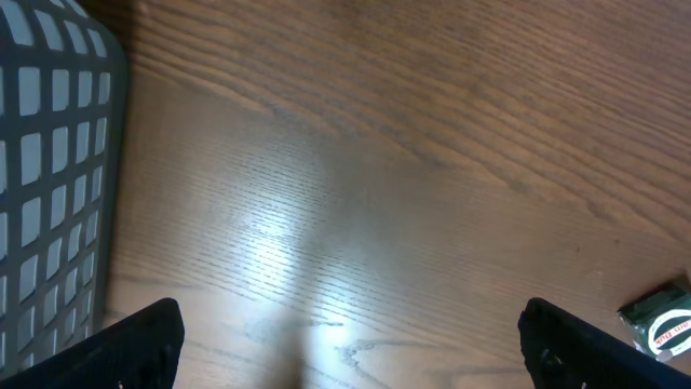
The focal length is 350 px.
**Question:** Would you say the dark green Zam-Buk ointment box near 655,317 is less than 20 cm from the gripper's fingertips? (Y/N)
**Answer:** N.

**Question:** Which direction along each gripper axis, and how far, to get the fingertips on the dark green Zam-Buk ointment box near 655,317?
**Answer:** Right 30.3 cm; down 18.6 cm; forward 18.4 cm.

